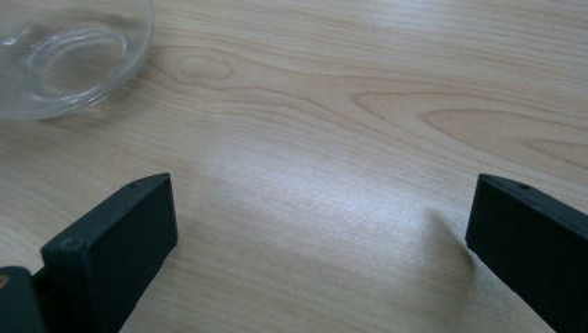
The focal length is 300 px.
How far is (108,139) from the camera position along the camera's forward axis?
118mm

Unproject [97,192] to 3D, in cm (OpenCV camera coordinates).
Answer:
(-7.1, 0.9, 10.8)

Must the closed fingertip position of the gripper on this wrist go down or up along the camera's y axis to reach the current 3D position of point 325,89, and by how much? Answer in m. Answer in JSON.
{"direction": "up", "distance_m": 0.039}

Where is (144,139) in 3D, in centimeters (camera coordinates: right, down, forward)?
(-5.8, -1.0, 11.7)

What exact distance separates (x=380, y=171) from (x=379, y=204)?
0.013m

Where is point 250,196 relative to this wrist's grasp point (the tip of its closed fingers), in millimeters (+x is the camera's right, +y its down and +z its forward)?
(-24, 4, -6)

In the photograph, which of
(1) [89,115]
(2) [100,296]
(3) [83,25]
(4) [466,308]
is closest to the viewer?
(2) [100,296]

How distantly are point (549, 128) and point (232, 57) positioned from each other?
0.134m

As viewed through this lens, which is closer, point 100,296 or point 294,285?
point 100,296

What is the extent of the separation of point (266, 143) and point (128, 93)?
65mm

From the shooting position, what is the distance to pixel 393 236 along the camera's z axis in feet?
0.329

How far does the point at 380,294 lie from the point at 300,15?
12.7 cm

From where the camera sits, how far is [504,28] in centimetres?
14.1

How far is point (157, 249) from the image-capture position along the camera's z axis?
74 mm

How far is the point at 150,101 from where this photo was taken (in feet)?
0.410

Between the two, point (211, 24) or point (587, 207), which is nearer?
point (587, 207)

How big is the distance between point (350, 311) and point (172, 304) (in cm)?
5.4

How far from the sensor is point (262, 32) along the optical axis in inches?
5.56

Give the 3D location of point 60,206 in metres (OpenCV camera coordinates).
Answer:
(-0.083, 0.014, 0.106)

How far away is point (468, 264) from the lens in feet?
0.316

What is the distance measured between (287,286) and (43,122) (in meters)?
0.117

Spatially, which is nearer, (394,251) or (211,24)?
(394,251)

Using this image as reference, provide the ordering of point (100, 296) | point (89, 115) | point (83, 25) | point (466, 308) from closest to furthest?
point (100, 296) → point (466, 308) → point (89, 115) → point (83, 25)

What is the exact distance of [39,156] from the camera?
115 millimetres

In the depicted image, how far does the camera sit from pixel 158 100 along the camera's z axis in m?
0.125

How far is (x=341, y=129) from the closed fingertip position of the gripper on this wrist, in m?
0.024

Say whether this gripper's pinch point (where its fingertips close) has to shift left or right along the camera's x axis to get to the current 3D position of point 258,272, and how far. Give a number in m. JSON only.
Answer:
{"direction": "left", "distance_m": 0.020}
